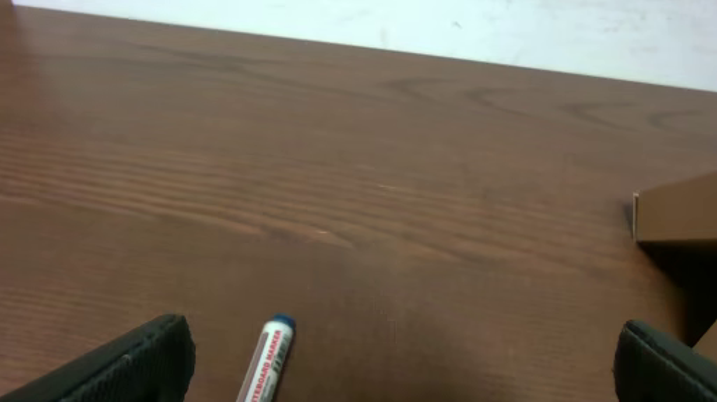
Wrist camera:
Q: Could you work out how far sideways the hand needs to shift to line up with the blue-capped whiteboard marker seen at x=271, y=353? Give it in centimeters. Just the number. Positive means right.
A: -6.5
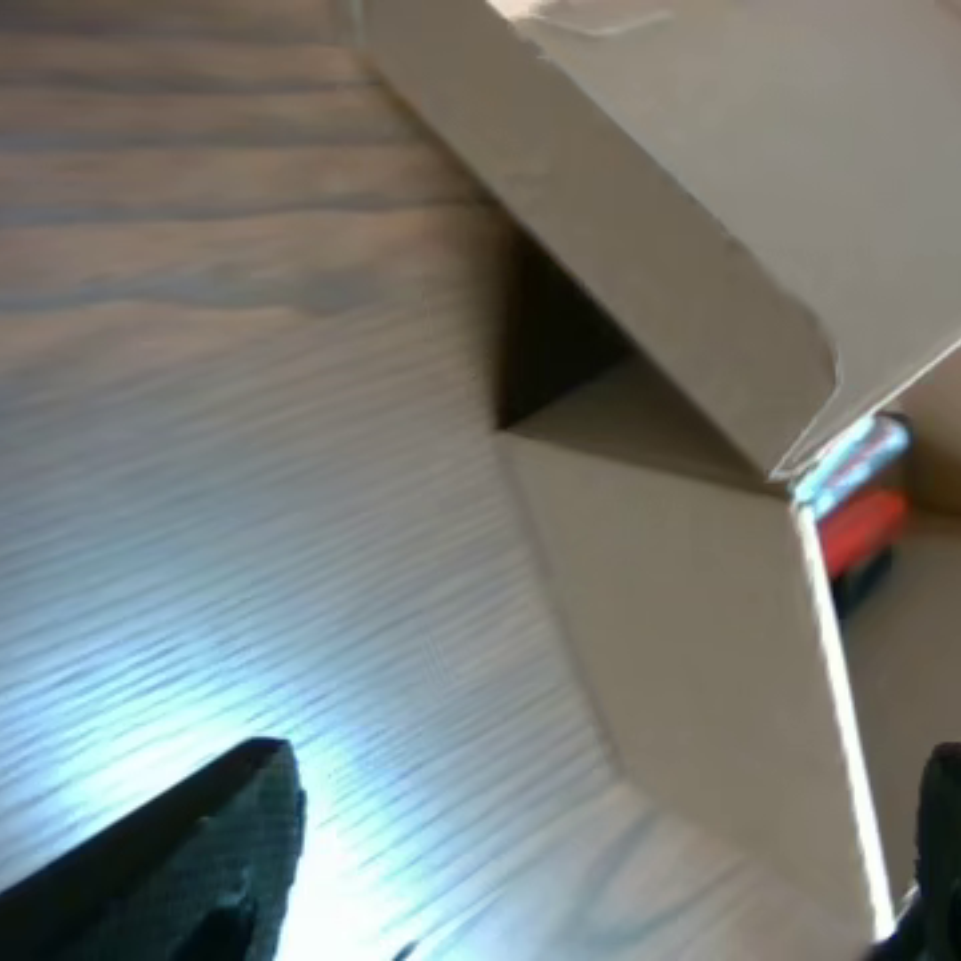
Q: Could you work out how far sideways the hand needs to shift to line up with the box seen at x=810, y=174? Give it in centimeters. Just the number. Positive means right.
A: 5.2
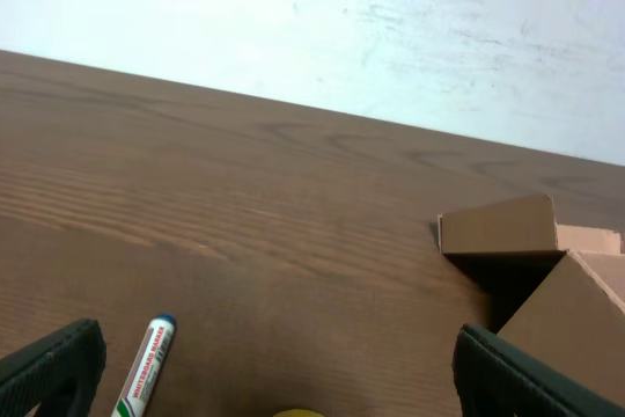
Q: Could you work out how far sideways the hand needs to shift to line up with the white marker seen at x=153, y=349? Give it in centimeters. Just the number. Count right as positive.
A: -7.4
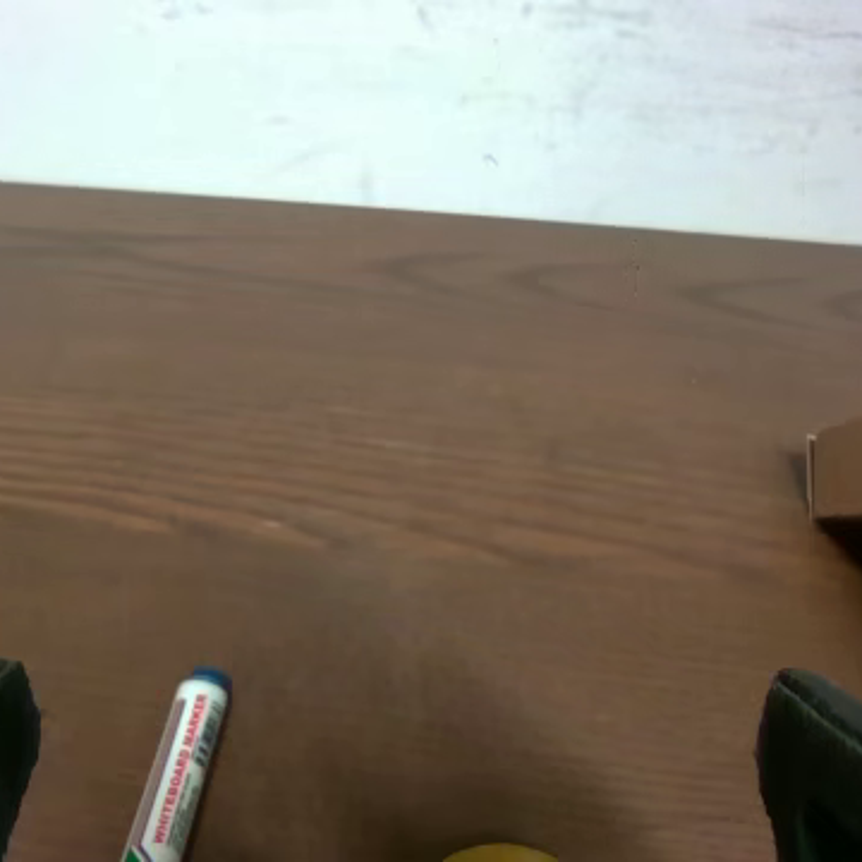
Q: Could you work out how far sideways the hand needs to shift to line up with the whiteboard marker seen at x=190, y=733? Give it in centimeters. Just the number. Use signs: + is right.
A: -6.0
